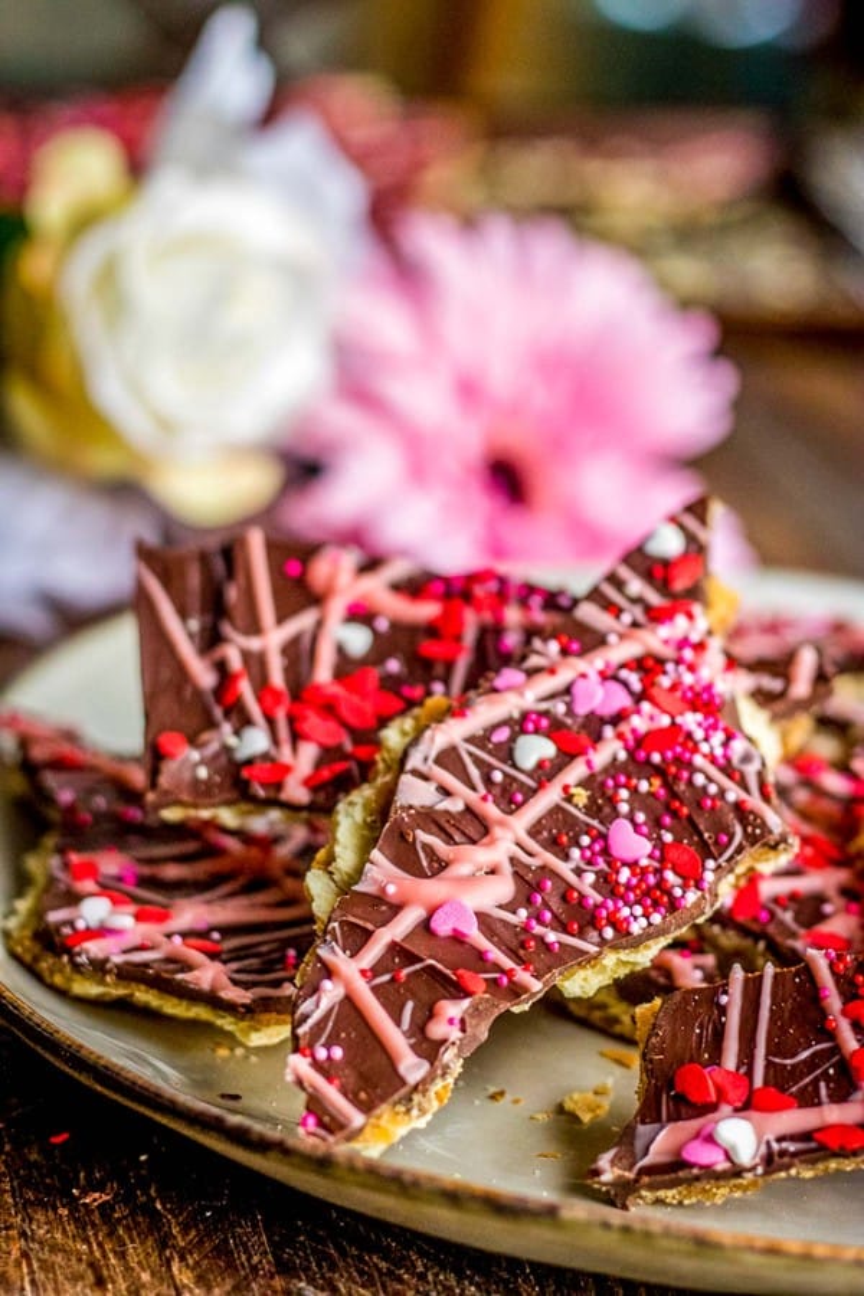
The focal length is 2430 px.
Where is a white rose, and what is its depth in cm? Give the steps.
Pixel: (200, 314)
Endpoints: (172, 458), (235, 173)
Size in the image = sqrt((235 - 172)^2 + (458 - 173)^2) = 292 px
Physical size ≈ 6.2 cm
Depth = focal length * physical size / size in the image = 2430 * 6.2 / 292 = 51.6 cm
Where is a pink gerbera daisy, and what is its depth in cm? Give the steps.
Pixel: (506, 398)
Endpoints: (294, 445), (726, 363)
Size in the image = sqrt((726 - 294)^2 + (445 - 363)^2) = 440 px
Physical size ≈ 9.5 cm
Depth = focal length * physical size / size in the image = 2430 * 9.5 / 440 = 52.5 cm
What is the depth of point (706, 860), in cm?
38.2
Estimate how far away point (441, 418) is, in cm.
51.2
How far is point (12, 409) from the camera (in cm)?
54.4
